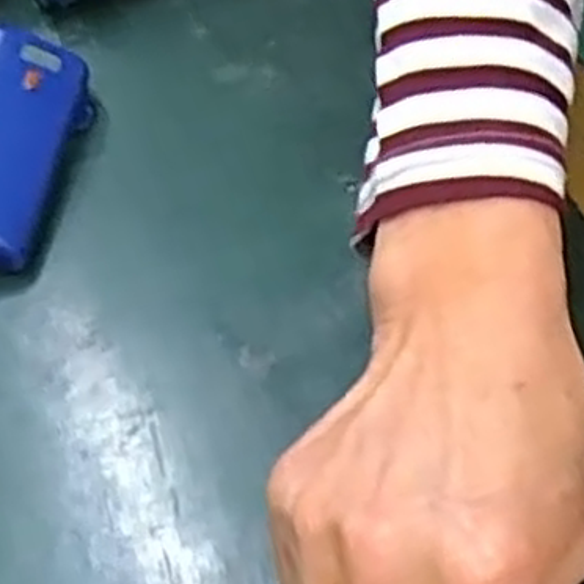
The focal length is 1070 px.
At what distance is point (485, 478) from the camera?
0.764 ft

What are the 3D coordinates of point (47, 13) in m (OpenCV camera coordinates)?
(-0.105, -0.120, 0.458)

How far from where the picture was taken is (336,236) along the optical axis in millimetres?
384

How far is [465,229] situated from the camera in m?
0.269

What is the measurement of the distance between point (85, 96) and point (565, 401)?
24.3 cm

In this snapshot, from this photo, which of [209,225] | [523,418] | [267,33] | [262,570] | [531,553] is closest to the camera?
[531,553]

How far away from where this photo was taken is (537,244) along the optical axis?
267mm

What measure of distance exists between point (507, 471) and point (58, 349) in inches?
7.22

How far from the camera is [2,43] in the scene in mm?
400

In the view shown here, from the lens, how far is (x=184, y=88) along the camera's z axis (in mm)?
430

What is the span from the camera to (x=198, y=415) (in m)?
0.353

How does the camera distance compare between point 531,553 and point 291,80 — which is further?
point 291,80

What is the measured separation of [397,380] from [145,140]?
0.192m

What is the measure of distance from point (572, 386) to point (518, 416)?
20 millimetres

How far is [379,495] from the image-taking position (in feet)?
0.782

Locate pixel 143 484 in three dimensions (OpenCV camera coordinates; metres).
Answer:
(-0.045, 0.058, 0.341)

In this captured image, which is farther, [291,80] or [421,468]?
[291,80]

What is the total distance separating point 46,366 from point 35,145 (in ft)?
0.272

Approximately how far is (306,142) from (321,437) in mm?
172

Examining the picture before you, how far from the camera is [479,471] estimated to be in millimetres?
234

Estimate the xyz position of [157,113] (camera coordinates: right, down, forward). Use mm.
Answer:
(-53, -71, 424)

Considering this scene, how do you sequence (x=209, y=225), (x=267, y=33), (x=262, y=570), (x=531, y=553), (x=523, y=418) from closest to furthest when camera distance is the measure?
1. (x=531, y=553)
2. (x=523, y=418)
3. (x=262, y=570)
4. (x=209, y=225)
5. (x=267, y=33)

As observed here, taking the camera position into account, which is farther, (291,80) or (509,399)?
(291,80)
